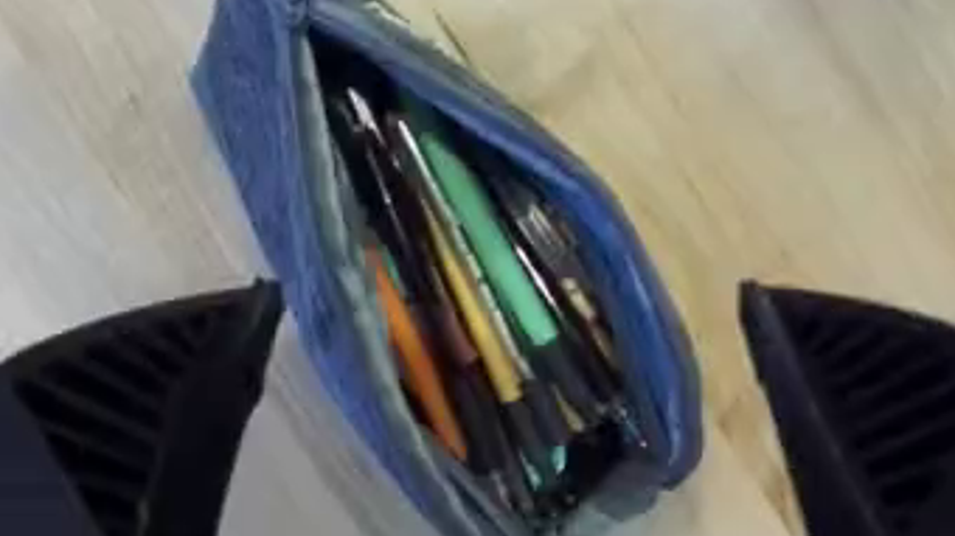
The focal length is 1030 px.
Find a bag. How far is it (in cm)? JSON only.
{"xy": [304, 18], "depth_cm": 30.3}
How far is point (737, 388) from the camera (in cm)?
41.9
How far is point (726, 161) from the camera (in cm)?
42.5
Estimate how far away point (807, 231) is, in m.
0.43
